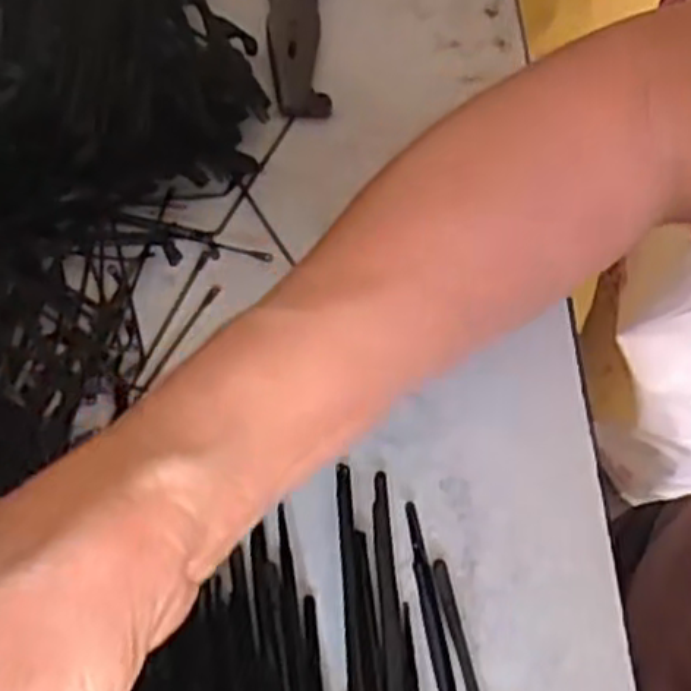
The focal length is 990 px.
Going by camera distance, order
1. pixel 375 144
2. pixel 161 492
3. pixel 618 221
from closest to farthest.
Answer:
1. pixel 161 492
2. pixel 618 221
3. pixel 375 144

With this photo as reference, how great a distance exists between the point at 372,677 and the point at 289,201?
0.18 metres

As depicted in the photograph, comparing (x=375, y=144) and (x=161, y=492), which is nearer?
(x=161, y=492)

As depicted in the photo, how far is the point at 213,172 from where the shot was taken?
0.37 meters

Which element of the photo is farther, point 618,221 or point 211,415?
point 618,221

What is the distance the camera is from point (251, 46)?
0.39 meters

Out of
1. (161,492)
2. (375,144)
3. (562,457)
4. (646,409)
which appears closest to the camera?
(161,492)

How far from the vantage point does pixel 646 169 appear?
284mm

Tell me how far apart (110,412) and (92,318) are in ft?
0.12

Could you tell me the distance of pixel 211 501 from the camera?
221 millimetres

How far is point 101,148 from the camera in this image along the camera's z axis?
0.36 m

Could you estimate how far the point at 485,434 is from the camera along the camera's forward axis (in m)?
0.33

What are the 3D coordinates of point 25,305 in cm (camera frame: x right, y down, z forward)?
(-11.2, -1.4, 34.5)

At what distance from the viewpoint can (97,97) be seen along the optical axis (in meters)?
0.36

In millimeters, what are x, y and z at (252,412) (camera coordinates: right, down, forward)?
(-21, 15, 228)

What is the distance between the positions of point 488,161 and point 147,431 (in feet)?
0.40

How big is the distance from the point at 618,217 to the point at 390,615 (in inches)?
5.30

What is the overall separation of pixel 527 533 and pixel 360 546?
52 mm

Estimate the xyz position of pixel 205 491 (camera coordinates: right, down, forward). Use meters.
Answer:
(-0.030, 0.031, 0.219)

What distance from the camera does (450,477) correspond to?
322mm

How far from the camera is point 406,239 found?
25.8cm

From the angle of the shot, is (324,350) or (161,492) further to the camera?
(324,350)
